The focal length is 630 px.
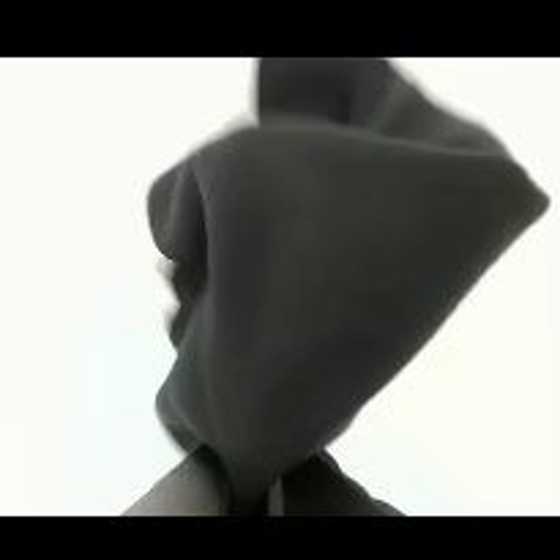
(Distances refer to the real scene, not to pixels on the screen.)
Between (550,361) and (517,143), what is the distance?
0.122 m

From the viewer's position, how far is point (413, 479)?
15.34 inches

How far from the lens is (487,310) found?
0.367 meters

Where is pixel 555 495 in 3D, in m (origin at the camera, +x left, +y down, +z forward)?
(-0.155, 0.122, 0.357)

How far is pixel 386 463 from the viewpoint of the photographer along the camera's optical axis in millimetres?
396

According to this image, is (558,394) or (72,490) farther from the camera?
(72,490)

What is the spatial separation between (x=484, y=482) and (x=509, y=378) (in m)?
0.065

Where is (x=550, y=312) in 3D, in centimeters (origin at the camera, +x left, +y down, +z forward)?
(-14.8, 1.8, 35.2)

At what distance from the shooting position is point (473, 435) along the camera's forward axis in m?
0.375

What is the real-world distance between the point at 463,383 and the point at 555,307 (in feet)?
0.221

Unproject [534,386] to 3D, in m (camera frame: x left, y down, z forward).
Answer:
(-0.143, 0.060, 0.360)

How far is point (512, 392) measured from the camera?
0.365m

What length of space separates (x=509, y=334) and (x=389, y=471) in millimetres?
114

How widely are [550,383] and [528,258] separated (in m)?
0.071

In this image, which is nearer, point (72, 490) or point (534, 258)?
point (534, 258)

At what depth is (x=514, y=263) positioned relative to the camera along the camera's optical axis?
360 mm

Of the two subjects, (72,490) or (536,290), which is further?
(72,490)

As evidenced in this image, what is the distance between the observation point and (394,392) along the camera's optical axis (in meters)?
0.393

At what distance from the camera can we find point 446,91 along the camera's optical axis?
37.4 centimetres

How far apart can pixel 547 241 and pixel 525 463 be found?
126 millimetres

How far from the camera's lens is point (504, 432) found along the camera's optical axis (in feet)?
1.209
